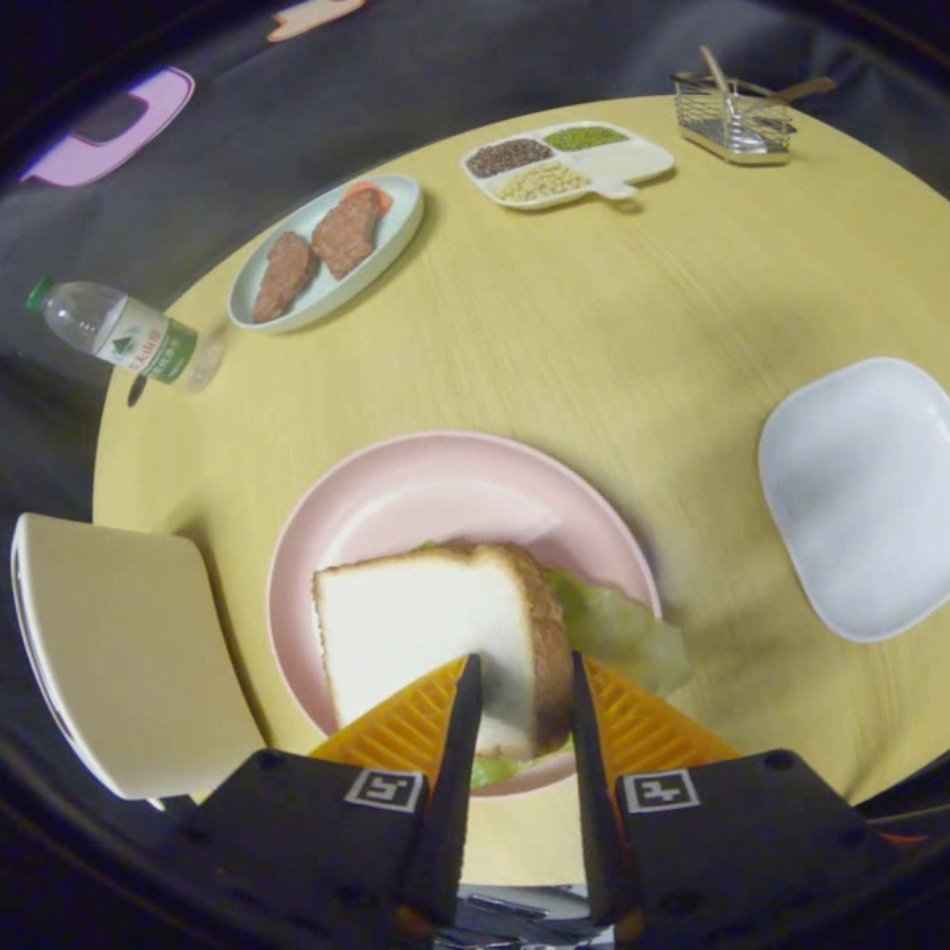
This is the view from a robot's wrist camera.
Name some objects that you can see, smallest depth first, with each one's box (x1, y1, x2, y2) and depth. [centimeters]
green lettuce leaf: [546, 570, 691, 695], 17.4 cm
pink plate: [268, 431, 661, 796], 22.6 cm
brown meat steak: [311, 191, 381, 280], 28.8 cm
brown meat steak: [252, 232, 318, 325], 29.9 cm

